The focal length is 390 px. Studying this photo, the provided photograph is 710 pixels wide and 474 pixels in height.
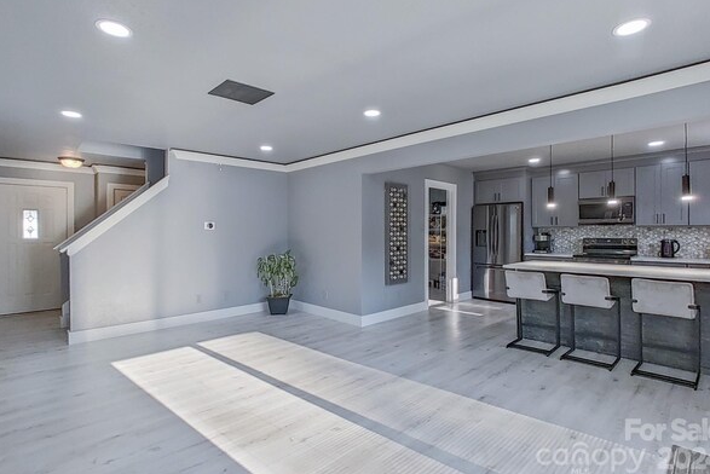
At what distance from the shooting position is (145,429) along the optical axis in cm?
272

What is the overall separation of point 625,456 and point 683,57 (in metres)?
2.60

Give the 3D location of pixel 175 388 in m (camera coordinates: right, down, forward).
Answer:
(-1.55, 1.31, 3.39)

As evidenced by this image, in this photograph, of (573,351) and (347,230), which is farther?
(347,230)

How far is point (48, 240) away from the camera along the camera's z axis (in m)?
6.68

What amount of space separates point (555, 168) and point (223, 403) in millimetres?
6480

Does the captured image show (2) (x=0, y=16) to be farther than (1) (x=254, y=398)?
No

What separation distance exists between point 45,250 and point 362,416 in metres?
6.61

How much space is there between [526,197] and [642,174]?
176 cm

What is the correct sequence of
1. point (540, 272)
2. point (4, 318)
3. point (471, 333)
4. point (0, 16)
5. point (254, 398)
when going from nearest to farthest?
1. point (0, 16)
2. point (254, 398)
3. point (540, 272)
4. point (471, 333)
5. point (4, 318)

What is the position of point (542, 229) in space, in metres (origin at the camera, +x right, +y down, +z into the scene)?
(3.57, -0.15, 7.27)

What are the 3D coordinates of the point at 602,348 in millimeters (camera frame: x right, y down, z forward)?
(2694, 1213, 4150)

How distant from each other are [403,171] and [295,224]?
2.02 metres

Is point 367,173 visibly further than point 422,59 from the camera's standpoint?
Yes

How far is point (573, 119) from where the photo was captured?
3.24m

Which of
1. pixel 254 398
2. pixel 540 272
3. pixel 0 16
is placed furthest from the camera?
pixel 540 272

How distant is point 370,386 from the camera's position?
3396mm

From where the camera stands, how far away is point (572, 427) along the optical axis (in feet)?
8.65

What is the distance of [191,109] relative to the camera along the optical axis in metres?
3.67

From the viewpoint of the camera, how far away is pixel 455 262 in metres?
7.22

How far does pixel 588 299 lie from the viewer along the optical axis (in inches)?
151

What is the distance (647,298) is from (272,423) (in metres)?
3.39

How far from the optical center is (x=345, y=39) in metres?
2.33
